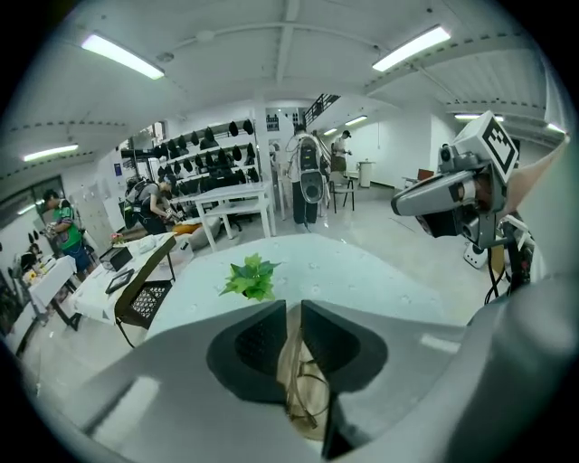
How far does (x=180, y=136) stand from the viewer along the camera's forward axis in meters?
1.675

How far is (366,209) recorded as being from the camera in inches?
103.67

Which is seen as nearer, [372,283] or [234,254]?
[372,283]

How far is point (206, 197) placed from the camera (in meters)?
1.200

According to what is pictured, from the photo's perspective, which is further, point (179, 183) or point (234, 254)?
point (179, 183)

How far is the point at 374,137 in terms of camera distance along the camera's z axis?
129.83 inches

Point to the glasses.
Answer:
[305,402]

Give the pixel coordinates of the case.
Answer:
(291, 357)

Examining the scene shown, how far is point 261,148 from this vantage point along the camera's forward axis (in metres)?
2.495

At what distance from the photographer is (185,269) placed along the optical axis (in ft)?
1.185

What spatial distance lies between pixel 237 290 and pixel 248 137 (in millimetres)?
2586

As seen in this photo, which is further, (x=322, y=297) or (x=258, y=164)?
(x=258, y=164)

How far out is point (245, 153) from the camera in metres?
2.125

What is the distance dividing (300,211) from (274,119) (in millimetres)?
6087

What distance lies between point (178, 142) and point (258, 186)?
197.0 centimetres

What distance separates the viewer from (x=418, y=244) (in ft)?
4.797

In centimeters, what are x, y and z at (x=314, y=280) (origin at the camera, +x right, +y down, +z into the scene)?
(5.4, 11.2, 30.3)

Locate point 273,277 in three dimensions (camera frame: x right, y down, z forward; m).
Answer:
(-0.042, 0.109, 0.320)

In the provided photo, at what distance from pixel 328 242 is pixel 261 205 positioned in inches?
38.34
